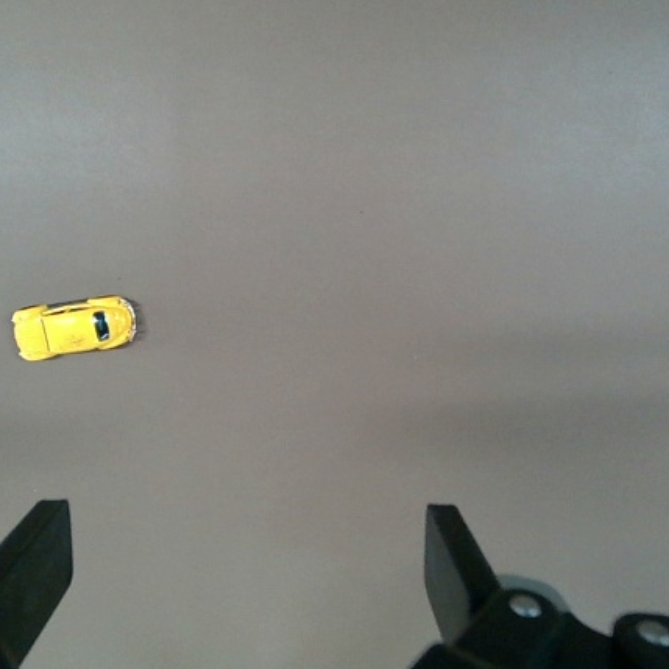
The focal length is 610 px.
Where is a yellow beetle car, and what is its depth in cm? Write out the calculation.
Pixel: (91, 325)
Edge pixels: (14, 336), (136, 316)
Size in pixels = sqrt((136 - 14)^2 + (336 - 316)^2) = 124 px
True size: about 11.0 cm
Distance from the camera = focal length * true size / size in pixels = 610 * 11.0 / 124 = 54.1 cm
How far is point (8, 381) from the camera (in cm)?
56.4
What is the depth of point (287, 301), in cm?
55.2
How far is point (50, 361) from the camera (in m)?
0.56
